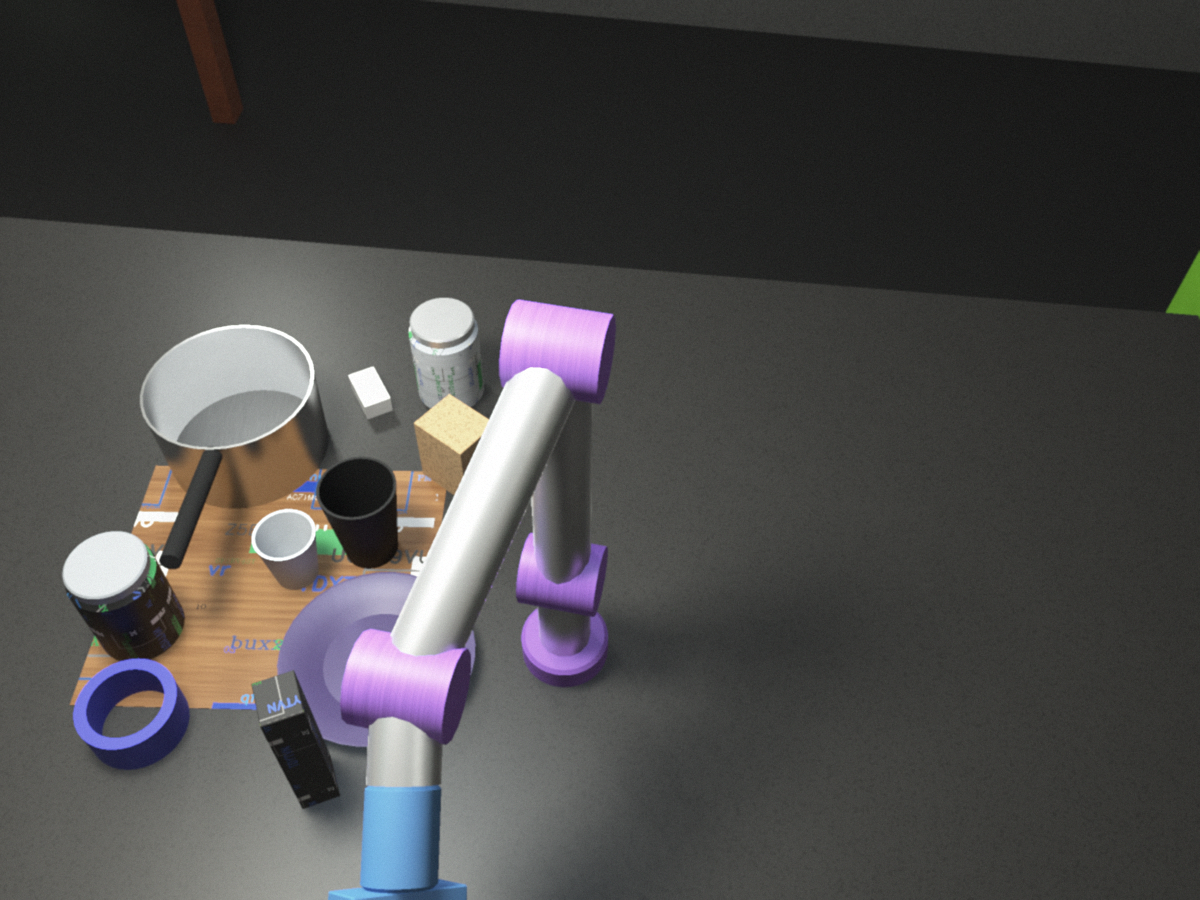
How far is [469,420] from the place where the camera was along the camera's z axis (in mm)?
1283

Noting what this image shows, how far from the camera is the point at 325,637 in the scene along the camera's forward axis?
1.199 m

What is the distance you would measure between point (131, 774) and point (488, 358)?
2.204 ft

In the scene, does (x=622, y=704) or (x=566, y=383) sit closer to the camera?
(x=566, y=383)

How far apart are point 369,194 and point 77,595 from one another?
201.2 centimetres

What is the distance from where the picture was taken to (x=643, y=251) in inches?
109.49

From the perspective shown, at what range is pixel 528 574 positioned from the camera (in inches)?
41.43

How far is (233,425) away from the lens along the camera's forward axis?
139.8cm

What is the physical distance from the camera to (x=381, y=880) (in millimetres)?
757

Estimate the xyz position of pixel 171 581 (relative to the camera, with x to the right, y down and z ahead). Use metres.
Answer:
(-0.490, 0.150, 1.252)

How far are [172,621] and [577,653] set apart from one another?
0.438m

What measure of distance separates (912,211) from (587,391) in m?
2.300

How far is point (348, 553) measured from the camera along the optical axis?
1.246 m

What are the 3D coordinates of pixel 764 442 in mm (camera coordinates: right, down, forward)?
(209, -10, 1393)

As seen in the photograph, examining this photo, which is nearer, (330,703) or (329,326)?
(330,703)

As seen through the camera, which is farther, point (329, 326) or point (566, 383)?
point (329, 326)

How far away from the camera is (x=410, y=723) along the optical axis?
0.782m
